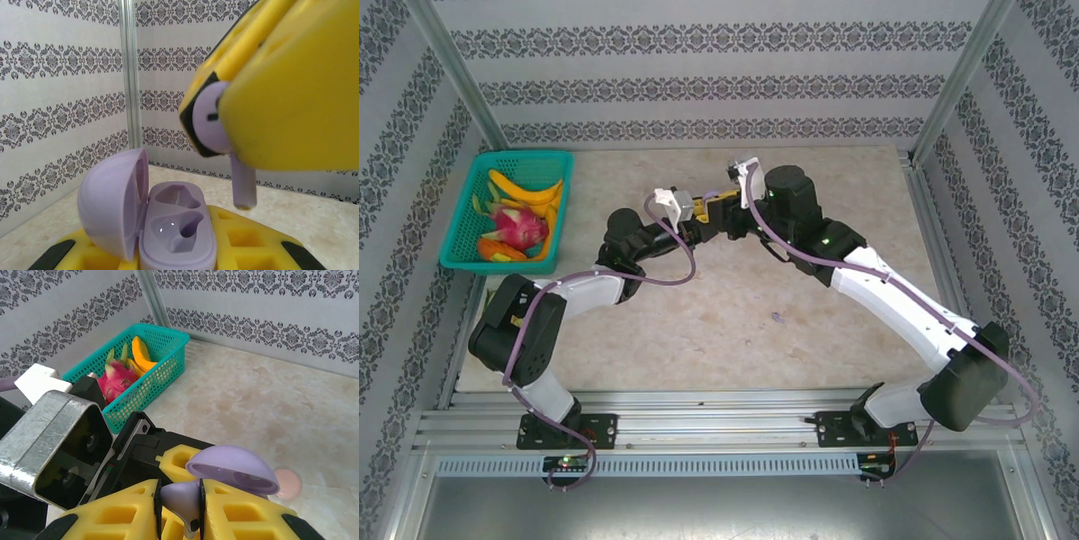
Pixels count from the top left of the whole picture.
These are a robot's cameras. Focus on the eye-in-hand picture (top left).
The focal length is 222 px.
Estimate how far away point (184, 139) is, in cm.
76.2
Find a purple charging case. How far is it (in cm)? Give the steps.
Location: (177, 233)
Edge pixels: (78, 209), (207, 209)
Apparent size = 207 - 78 = 129 px
Actual size: about 3.9 cm
Distance from the camera = focal length * actual size / apparent size = 222 * 3.9 / 129 = 6.7 cm
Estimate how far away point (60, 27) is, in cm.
51.0
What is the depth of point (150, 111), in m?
0.781
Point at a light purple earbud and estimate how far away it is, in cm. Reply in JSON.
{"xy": [216, 127], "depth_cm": 4.9}
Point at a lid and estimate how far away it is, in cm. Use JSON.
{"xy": [110, 208], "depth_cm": 5.2}
